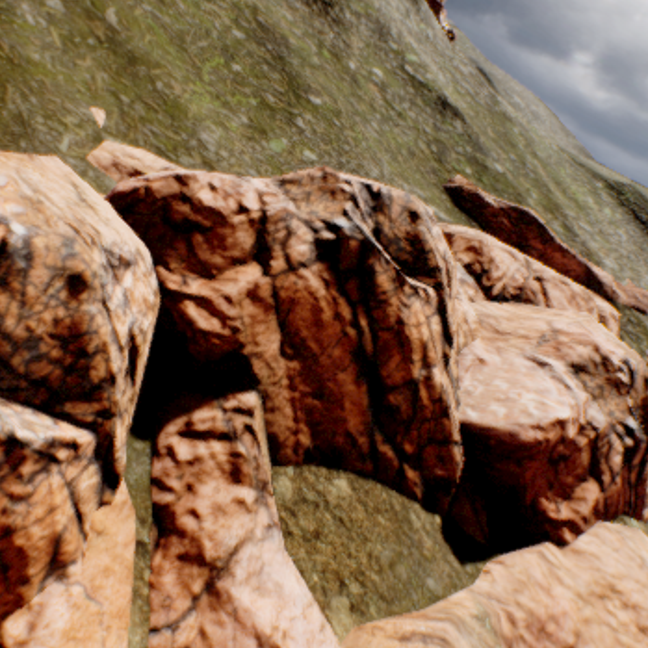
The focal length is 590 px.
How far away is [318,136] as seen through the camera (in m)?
37.8

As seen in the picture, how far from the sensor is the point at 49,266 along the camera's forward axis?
1311 cm

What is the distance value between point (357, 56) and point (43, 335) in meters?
46.2

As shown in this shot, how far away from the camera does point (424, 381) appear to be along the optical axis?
2396 centimetres

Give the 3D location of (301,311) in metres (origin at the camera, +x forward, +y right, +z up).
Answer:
(20.98, -0.82, 0.52)

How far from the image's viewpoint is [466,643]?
18.8m

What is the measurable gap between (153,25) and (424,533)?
30.1 meters

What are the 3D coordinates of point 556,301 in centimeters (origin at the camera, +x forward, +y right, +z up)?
(4149, 1572, 166)

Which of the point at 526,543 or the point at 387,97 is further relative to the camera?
the point at 387,97

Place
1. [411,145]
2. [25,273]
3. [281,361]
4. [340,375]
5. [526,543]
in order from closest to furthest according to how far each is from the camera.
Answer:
[25,273], [281,361], [340,375], [526,543], [411,145]

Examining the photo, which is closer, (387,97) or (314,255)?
(314,255)

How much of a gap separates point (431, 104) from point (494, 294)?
86.1 ft

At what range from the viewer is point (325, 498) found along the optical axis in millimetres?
21061

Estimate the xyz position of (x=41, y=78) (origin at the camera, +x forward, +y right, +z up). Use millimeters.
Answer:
(24174, -12118, 10543)

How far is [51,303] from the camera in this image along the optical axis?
13.2m

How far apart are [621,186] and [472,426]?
6395 cm

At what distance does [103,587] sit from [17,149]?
15.8 meters

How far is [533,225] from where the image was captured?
157ft

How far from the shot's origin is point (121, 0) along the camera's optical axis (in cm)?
3129

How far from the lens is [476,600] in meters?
21.7

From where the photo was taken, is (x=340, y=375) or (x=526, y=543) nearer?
(x=340, y=375)

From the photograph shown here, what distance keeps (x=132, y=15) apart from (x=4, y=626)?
30.3m

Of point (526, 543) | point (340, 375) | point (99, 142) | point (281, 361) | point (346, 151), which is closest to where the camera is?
point (281, 361)
